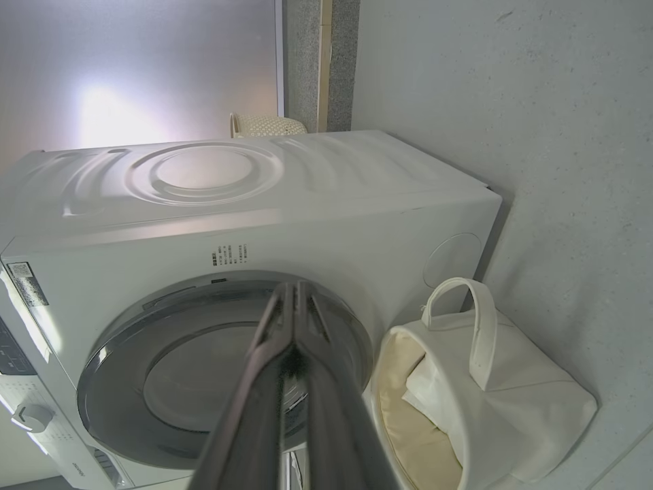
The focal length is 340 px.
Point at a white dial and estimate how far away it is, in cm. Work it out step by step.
Location: (33, 416)
Edges: (17, 409), (47, 425)
Size in the image = sqrt((47 - 17)^2 + (425 - 409)^2) = 34 px
Actual size ≈ 5.2 cm
Distance from the camera = focal length * actual size / size in the image = 340 * 5.2 / 34 = 52.0 cm
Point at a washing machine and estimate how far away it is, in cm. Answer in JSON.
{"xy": [94, 278], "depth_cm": 38.0}
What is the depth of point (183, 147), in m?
0.640
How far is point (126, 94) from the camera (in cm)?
103.1
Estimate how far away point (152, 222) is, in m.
0.406
